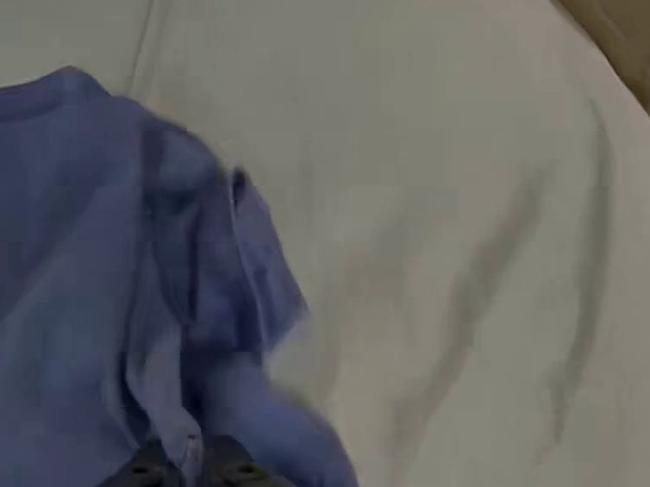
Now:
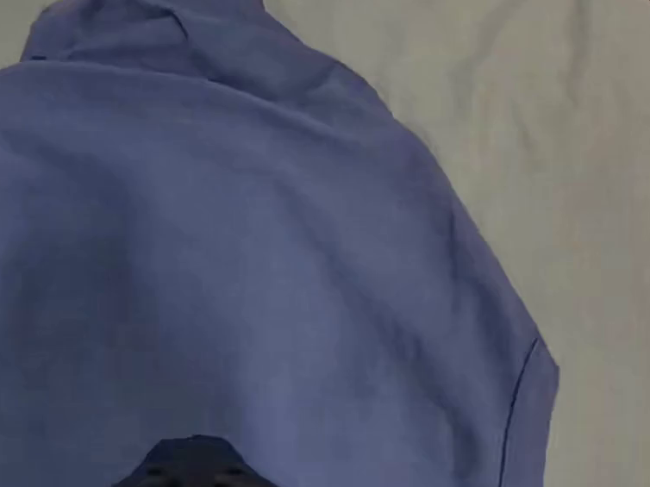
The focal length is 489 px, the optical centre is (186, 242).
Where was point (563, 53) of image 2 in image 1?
[561, 320]
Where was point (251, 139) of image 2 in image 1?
out of view
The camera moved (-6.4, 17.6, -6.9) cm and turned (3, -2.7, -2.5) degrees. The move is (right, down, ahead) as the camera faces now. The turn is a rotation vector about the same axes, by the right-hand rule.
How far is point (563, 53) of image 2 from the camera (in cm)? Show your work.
Match in image 1: (561, 320)
Lens distortion: too large to triangulate
Depth by eye ≈ 24.1 cm
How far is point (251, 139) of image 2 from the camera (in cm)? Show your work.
Match in image 1: out of view, so can't triangulate
Depth by eye ≈ 21.3 cm
